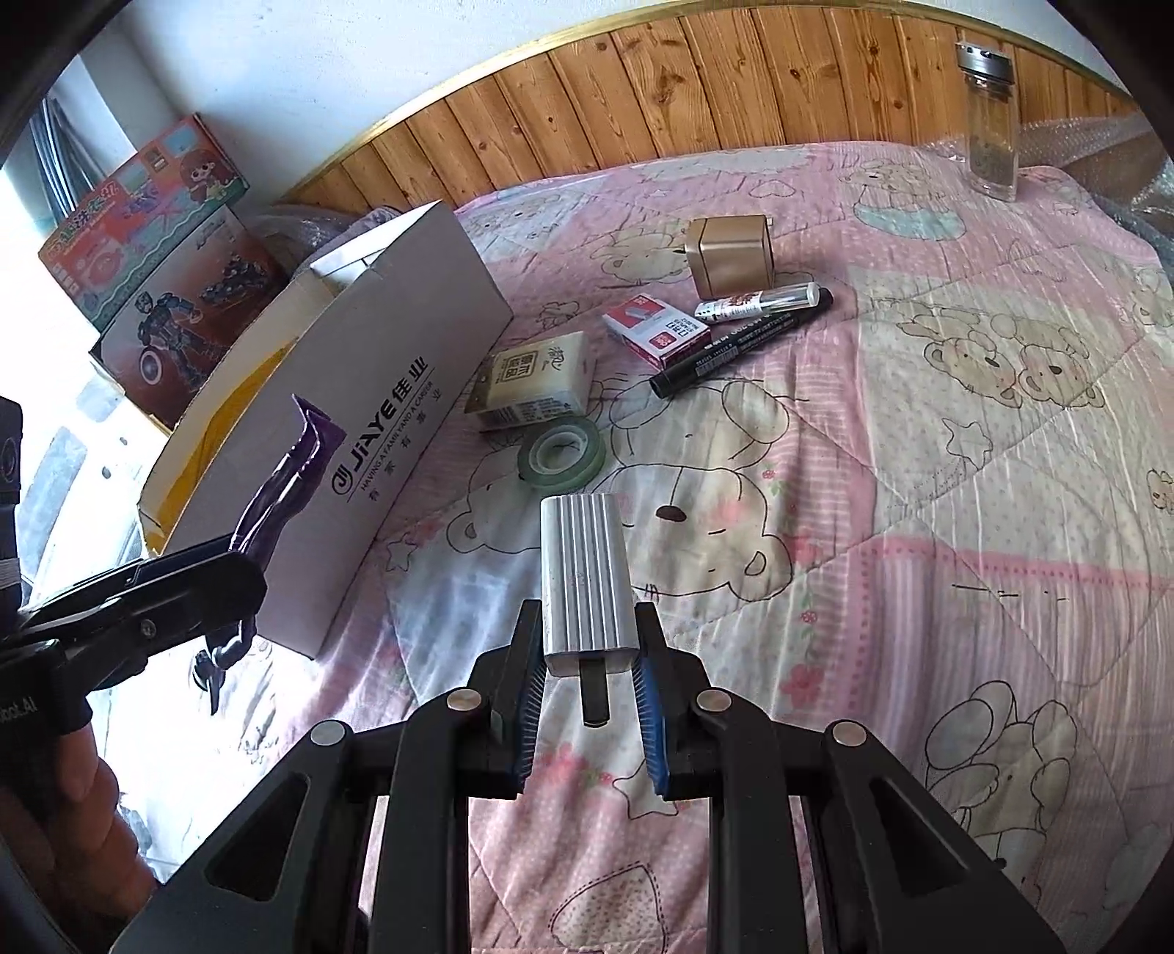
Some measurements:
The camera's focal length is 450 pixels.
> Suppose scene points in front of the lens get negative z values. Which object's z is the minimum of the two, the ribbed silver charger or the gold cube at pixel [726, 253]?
the gold cube
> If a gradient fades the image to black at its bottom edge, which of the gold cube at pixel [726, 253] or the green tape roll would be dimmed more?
the green tape roll
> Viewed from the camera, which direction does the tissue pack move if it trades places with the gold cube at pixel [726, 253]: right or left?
right
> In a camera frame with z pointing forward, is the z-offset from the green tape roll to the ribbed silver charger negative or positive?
negative
